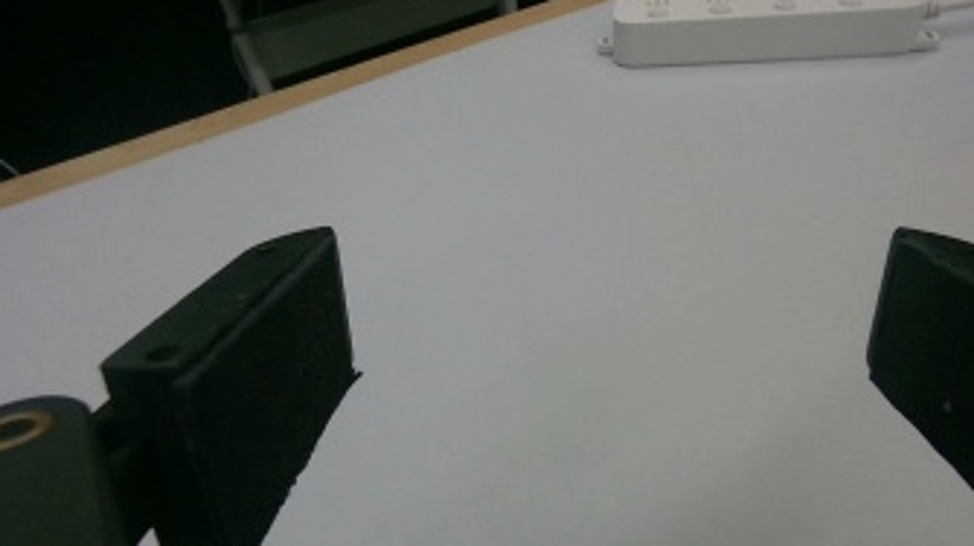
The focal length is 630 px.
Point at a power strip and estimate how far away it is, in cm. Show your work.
Pixel: (841, 18)
Endpoints: (613, 31), (927, 12)
Span in the image = sqrt((927 - 613)**2 + (31 - 12)**2) = 315 px
Physical span ~ 20.1 cm
Distance from the camera = focal length * physical span / span in the image = 630 * 20.1 / 315 = 40.2 cm
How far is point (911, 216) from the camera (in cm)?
29.0
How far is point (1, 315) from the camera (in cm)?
30.8
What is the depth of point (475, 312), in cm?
27.3
